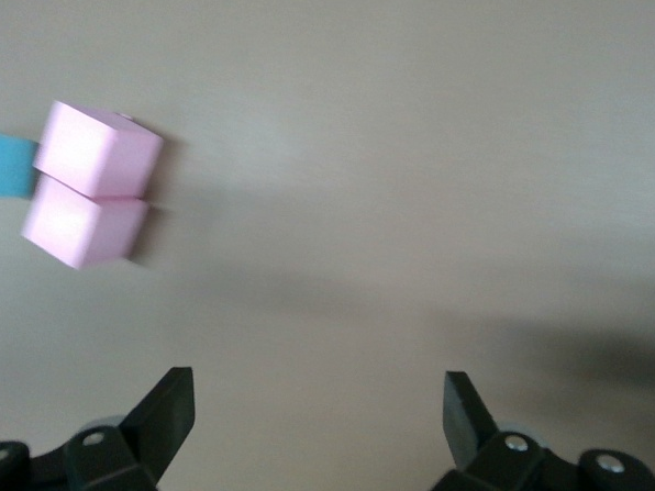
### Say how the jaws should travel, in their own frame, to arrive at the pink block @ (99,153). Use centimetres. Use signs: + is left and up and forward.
(19.6, 11.1, 19.8)

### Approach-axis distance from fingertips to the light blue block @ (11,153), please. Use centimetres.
27.2

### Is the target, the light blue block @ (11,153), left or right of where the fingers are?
left

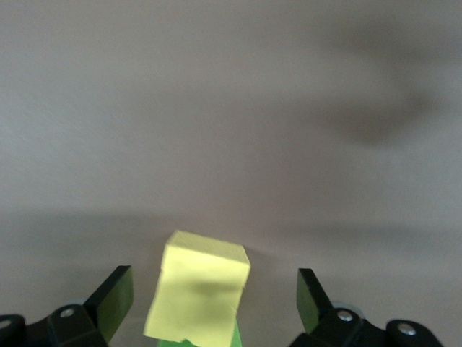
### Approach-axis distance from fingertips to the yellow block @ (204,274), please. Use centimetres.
2.4

